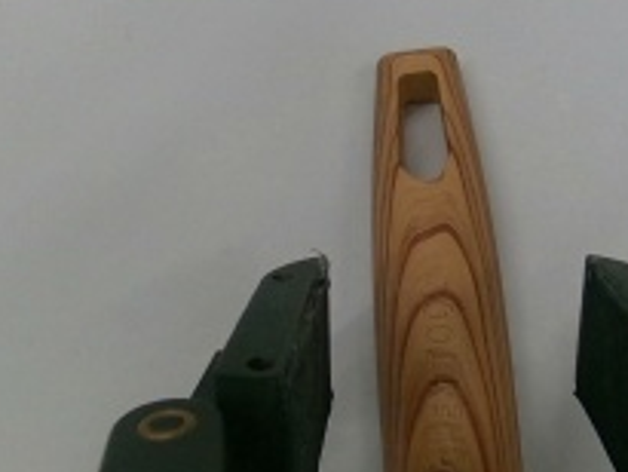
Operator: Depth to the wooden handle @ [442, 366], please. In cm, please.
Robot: 10.6 centimetres
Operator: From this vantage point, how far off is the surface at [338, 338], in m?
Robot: 0.126 metres
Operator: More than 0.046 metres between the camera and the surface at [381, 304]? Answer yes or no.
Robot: yes
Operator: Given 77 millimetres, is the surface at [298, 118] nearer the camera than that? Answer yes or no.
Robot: no
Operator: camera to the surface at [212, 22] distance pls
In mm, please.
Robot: 147 millimetres
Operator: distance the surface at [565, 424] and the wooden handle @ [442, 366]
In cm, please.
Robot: 2.9 centimetres
